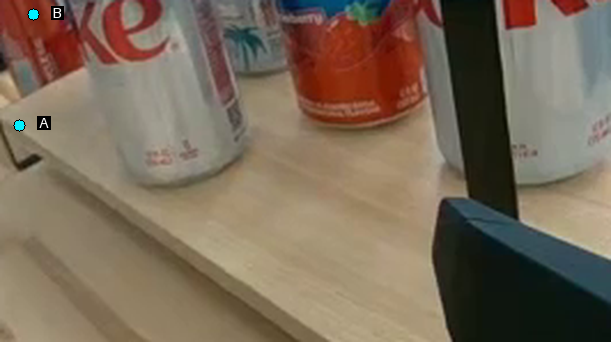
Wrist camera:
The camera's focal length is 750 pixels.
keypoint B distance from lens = 21.2 in
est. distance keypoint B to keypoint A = 4.6 in
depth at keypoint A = 18.3 in
